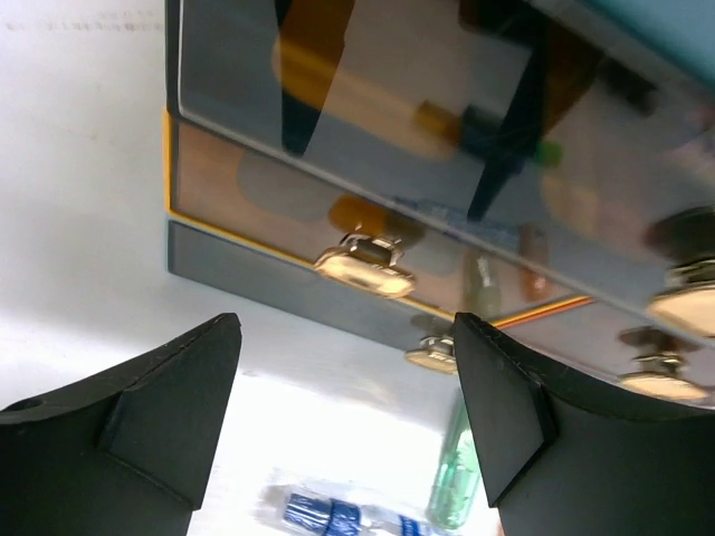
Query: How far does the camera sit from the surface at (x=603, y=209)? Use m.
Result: about 0.121 meters
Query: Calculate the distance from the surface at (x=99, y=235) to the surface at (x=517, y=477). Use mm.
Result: about 249 millimeters
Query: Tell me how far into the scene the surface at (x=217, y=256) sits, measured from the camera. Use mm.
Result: about 211 millimeters
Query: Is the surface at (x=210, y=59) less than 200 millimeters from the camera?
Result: yes
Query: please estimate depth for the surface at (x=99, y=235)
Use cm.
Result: about 24.8 centimeters
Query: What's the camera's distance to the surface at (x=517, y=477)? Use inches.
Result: about 3.5 inches
